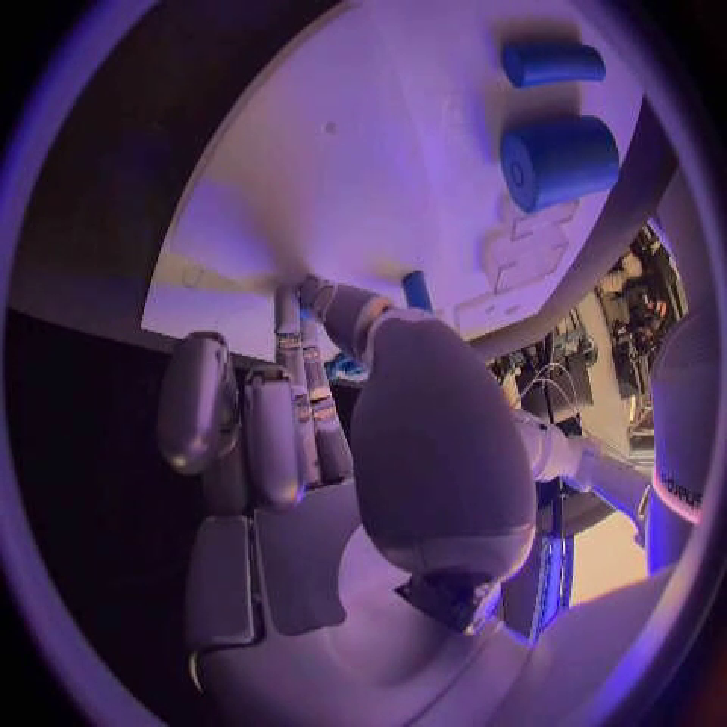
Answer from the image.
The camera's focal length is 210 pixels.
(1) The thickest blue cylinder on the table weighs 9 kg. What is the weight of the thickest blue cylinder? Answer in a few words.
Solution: 9 kg
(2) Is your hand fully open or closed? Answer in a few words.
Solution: Partly closed, with some fingers curled
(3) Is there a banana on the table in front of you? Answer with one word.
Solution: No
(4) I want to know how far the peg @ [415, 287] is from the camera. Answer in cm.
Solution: 13.1
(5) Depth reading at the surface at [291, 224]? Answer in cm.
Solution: 9.2
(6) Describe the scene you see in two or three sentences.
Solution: A robotic hand with grey segmented fingers reaches toward a pale table surface lit with a purple tint. Several blue cylindrical objects of different sizes are on the table, near some flat outlined shapes. Beyond the table's edge, a cluttered background with cables and equipment is visible, along with part of a robot.
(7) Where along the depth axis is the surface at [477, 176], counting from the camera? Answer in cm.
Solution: 8.2
